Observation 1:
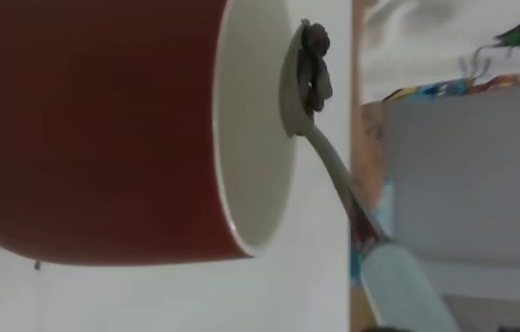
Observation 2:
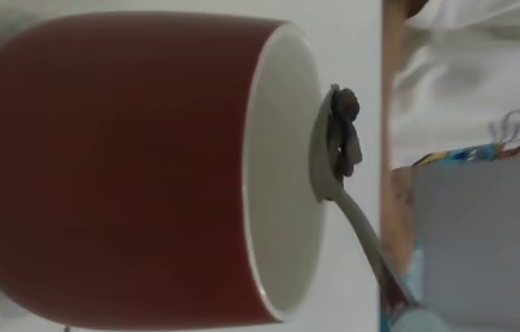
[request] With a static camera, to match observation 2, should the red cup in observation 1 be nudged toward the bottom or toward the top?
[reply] Toward the bottom.
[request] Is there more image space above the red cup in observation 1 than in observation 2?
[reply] No.
